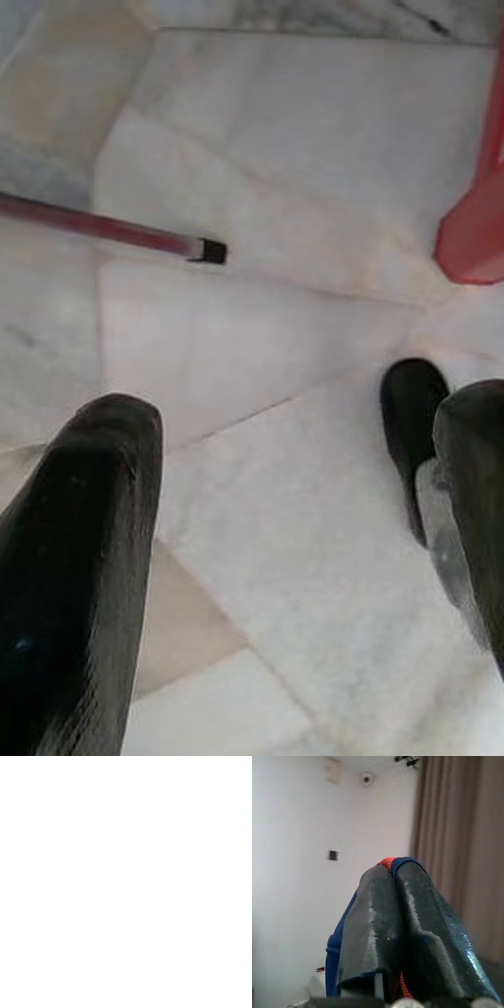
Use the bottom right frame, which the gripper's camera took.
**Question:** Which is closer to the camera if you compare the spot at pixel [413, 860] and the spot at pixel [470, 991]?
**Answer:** the spot at pixel [470, 991]

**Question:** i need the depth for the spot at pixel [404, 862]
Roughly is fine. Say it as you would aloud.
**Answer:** eight centimetres

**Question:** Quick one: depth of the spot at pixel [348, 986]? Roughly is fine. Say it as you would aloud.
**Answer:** seven centimetres

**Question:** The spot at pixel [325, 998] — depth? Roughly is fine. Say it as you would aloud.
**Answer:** six centimetres

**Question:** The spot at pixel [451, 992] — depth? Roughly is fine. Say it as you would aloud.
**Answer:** six centimetres

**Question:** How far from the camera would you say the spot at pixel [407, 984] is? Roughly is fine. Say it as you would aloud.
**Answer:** seven centimetres

